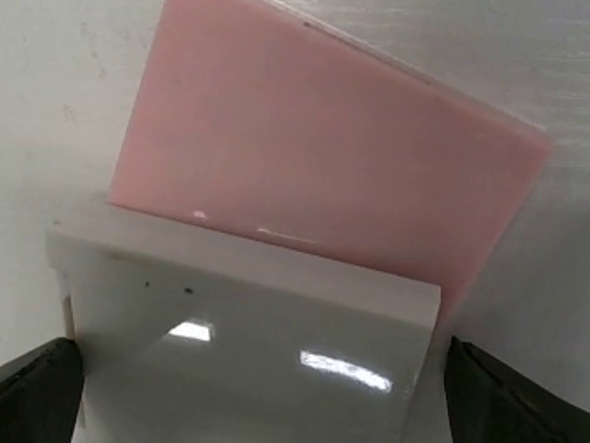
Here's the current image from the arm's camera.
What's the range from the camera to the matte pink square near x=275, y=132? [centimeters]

13.3 centimeters

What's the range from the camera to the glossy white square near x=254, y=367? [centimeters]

14.7 centimeters

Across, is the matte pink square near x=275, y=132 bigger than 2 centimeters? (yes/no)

yes

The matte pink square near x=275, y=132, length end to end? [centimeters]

7.8 centimeters

